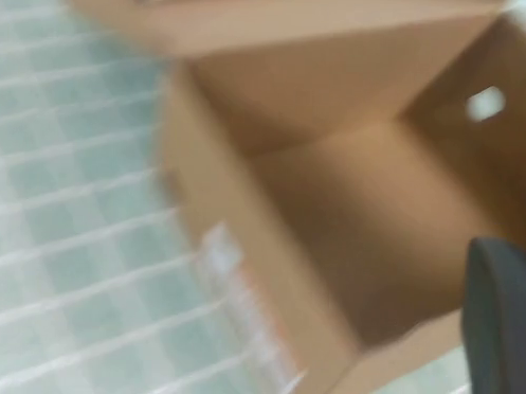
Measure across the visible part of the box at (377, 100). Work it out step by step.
Physical span ≈ 30.9 cm
Edge pixels: (175, 199), (522, 29)
Span in the image = √((522 − 175)² + (199 − 29)²) = 386 px
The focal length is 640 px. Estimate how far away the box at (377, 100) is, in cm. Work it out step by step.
Depth = focal length × physical span / span in the image = 640 × 30.9 / 386 = 51.2 cm
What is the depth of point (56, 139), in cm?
47.8
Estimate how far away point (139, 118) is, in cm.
50.9
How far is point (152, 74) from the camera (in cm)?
54.2
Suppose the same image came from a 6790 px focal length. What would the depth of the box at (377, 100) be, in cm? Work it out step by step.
Depth = focal length × physical span / span in the image = 6790 × 30.9 / 386 = 543.6 cm
